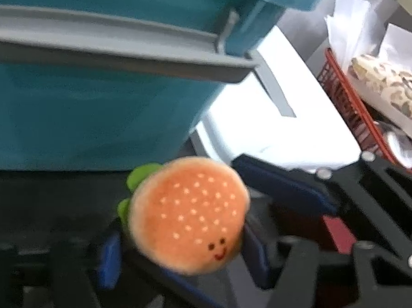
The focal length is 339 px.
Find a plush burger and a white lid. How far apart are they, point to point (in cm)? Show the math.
Plush burger: pixel (189, 214), depth ≈ 10.8 cm
White lid: pixel (282, 115), depth ≈ 27.3 cm
Difference across the image ≈ 9.4 cm
Depth difference = 27.3 - 10.8 = 16.5 cm
Straight-line distance = sqrt(difference across the image^2 + depth difference^2) = sqrt(9.4^2 + 16.5^2) = 19.0 cm
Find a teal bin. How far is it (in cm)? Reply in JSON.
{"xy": [76, 28], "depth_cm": 9.1}
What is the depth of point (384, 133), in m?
0.30
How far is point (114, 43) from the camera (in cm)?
9.0
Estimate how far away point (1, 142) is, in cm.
14.4
